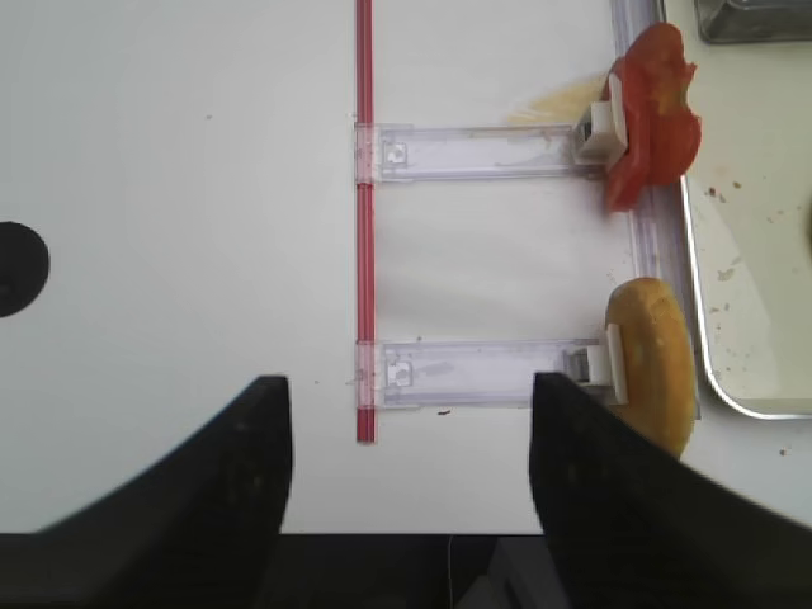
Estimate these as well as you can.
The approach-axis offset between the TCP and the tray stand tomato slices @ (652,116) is 9.7 in.
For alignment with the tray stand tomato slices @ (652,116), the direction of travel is right.
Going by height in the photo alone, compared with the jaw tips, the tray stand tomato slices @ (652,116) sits higher.
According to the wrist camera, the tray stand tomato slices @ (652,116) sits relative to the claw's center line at 1.0 in up.
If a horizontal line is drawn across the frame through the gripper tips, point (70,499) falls below it.
